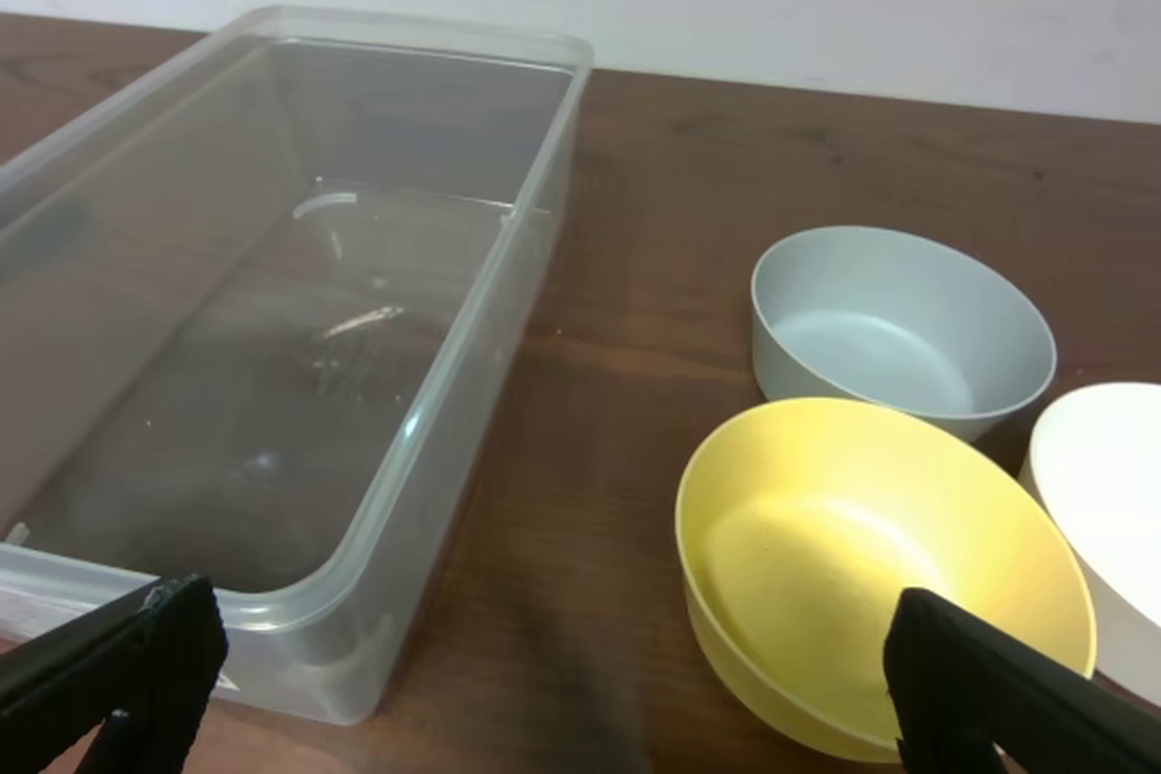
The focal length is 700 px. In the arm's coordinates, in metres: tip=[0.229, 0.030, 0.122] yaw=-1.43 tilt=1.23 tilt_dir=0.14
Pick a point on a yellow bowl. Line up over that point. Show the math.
Yellow bowl: pixel (843, 506)
Going straight down, the gripper lands: below the image
Gap right in the image ≈ 0.112 m
Gap up in the image ≈ 0.114 m
Image right, in the arm's axes = (cos(yaw), sin(yaw)) = (cos(-1.43), sin(-1.43)) = (0.140, -0.990)
Image up, in the arm's axes = (-sin(yaw), cos(yaw)) = (0.990, 0.140)
Move = gap right × image right + gap up × image up = 0.112 × (0.140, -0.990) + 0.114 × (0.990, 0.140) = (0.129, -0.095) m
Goal = tip + move = (0.229, 0.030) + (0.129, -0.095) = (0.358, -0.065) m
Length of the move = √(0.129² + (-0.095)²) = 0.160 m
Lined up before the move (within 0.02 m)? 0.160 ≥ 0.02, so no
